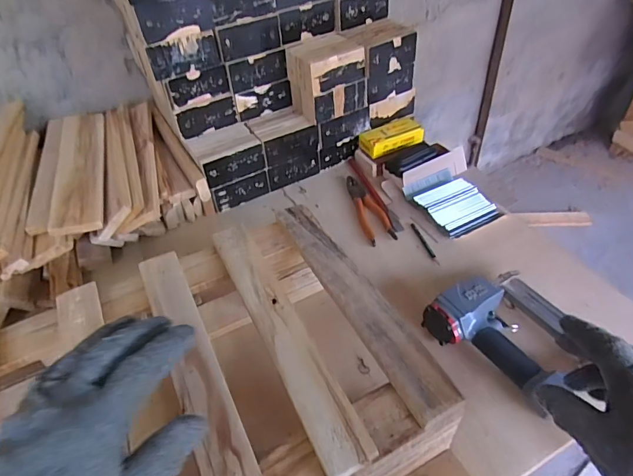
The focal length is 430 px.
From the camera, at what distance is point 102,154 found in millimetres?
809

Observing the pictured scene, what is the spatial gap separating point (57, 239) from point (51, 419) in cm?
51.8

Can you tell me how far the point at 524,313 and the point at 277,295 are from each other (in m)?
0.370

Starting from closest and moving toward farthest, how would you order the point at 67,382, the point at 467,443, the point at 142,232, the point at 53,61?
the point at 67,382, the point at 467,443, the point at 142,232, the point at 53,61

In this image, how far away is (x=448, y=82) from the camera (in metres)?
1.412

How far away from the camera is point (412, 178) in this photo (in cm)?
83.4

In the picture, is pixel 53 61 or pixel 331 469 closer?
pixel 331 469

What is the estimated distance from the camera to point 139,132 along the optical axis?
2.861ft

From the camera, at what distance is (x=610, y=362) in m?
0.343

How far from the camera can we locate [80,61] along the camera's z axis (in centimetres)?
92.3

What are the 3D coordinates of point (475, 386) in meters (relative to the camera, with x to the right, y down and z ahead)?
(0.207, 0.193, 0.561)

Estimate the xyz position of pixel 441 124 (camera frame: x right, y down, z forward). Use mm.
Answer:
(438, -397, 1514)

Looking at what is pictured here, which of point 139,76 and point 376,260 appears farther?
point 139,76

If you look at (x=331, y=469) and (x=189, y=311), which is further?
(x=189, y=311)

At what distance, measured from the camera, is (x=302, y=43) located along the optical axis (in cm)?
82.4

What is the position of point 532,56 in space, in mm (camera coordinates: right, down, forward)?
(751, -628, 1501)

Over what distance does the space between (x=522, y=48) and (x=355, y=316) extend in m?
1.380

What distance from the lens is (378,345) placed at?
0.467 meters

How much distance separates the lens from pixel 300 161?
2.874 feet

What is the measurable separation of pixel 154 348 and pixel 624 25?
1.878 meters

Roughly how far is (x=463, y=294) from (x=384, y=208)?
0.862 ft

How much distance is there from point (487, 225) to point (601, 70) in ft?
4.440

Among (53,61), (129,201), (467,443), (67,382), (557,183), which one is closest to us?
(67,382)
